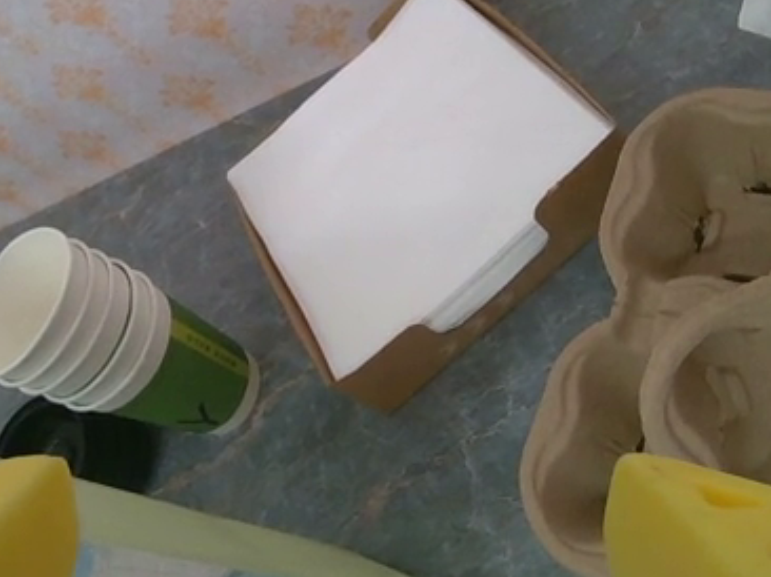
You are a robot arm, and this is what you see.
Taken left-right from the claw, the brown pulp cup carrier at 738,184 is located 19 centimeters right.
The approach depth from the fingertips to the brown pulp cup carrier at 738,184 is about 27 centimeters.
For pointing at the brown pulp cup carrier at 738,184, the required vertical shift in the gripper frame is down.
